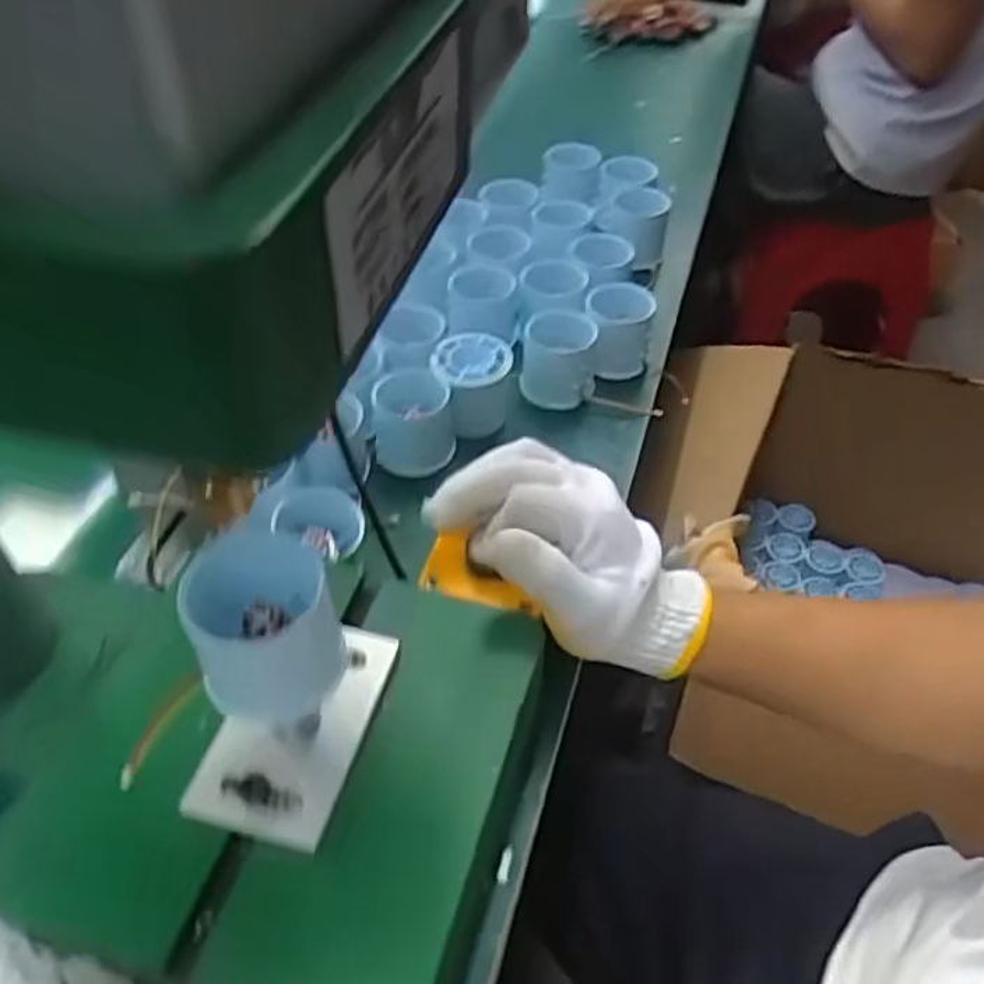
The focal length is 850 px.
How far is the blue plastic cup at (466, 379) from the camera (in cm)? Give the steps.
Opposite edges: (472, 332), (472, 440)
Physical span: about 7.5 cm
Span in pixels = 440 - 332 = 108 px
Distance from the camera = focal length * physical span / span in pixels = 850 * 7.5 / 108 = 59.0 cm
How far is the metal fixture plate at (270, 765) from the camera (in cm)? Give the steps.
Opposite edges: (347, 626), (257, 840)
Physical span: about 10.1 cm
Span in pixels = sqrt((347 - 257)^2 + (840 - 626)^2) = 232 px
Distance from the camera = focal length * physical span / span in pixels = 850 * 10.1 / 232 = 37.0 cm
